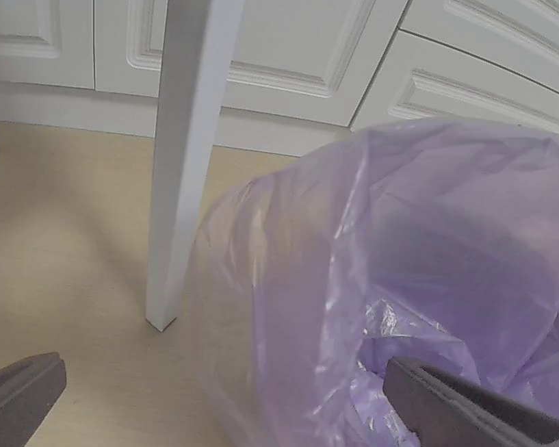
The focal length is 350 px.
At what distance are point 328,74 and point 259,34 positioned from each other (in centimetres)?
12.1

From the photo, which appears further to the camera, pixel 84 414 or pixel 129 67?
pixel 129 67

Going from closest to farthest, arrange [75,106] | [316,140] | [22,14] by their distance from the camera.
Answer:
1. [22,14]
2. [75,106]
3. [316,140]

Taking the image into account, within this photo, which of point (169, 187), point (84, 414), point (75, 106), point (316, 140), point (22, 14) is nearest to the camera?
point (169, 187)

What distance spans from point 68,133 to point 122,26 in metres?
0.21

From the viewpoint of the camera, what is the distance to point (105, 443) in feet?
0.90

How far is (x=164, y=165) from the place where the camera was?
192 mm

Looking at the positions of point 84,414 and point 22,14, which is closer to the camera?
point 84,414

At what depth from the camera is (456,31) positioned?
1.487 feet

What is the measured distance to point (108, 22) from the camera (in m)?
0.37

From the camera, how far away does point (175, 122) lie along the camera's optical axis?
167mm

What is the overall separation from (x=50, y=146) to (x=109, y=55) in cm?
17.5

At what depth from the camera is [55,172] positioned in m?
0.43

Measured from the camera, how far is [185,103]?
0.16 meters

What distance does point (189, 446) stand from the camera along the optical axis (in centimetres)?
29.9

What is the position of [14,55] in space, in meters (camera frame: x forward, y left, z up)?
(0.369, 0.360, 0.228)

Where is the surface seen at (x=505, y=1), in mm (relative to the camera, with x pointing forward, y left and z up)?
(419, -343, 308)

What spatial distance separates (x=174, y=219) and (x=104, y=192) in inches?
11.25

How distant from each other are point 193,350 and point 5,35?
47.1 cm

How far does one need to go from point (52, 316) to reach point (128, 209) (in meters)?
0.17

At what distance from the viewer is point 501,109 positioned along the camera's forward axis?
58.6cm

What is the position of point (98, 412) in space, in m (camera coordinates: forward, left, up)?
(0.287, 0.162, -0.182)

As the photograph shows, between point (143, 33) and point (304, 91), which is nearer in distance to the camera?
point (143, 33)
